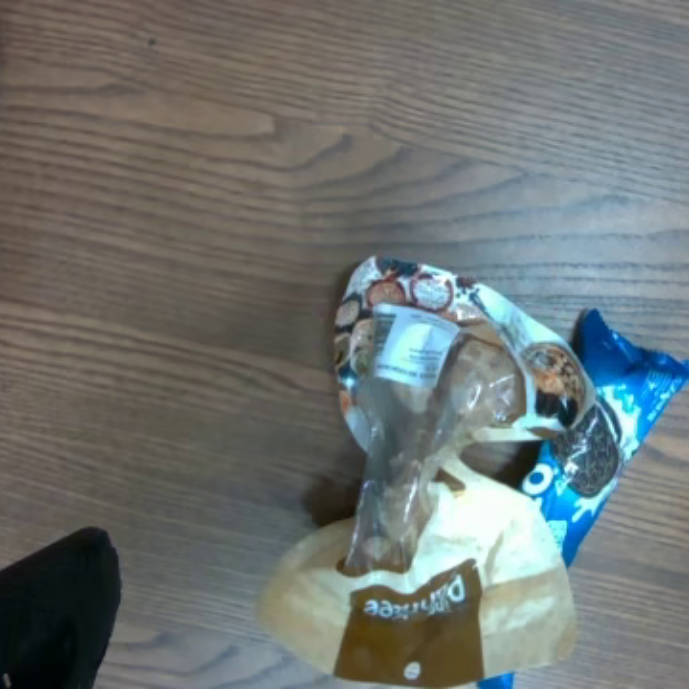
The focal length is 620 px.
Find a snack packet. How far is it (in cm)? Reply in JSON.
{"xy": [416, 600], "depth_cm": 28.8}
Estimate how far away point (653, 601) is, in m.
0.344
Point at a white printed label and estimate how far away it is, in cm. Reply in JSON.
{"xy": [416, 333], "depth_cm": 28.9}
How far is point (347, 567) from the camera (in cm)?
29.0
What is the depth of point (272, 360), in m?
0.330
